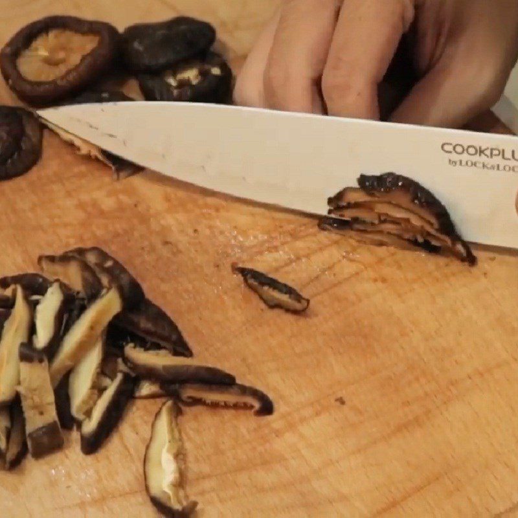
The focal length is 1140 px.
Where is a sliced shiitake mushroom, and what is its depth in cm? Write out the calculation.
Position in the image: (397, 215)
Edges: (330, 197), (474, 256)
Size in pixels = sqrt((474 - 330)**2 + (256 - 197)**2) = 156 px
True size ~ 5.4 cm
Distance = focal length * true size / size in pixels = 1140 * 5.4 / 156 = 39.5 cm
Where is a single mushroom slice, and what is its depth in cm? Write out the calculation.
Position in the image: (38, 403)
Edges: (28, 344), (46, 454)
Size in pixels = sqrt((46 - 28)**2 + (454 - 344)**2) = 111 px
True size ~ 3.5 cm
Distance = focal length * true size / size in pixels = 1140 * 3.5 / 111 = 35.9 cm
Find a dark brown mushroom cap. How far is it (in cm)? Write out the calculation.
Position in the image: (191, 81)
Edges: (140, 88), (232, 76)
Size in pixels = sqrt((232 - 140)**2 + (88 - 76)**2) = 93 px
True size ~ 3.6 cm
Distance = focal length * true size / size in pixels = 1140 * 3.6 / 93 = 44.1 cm
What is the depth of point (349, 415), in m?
0.376
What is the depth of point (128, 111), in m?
0.413
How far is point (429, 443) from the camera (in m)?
0.370
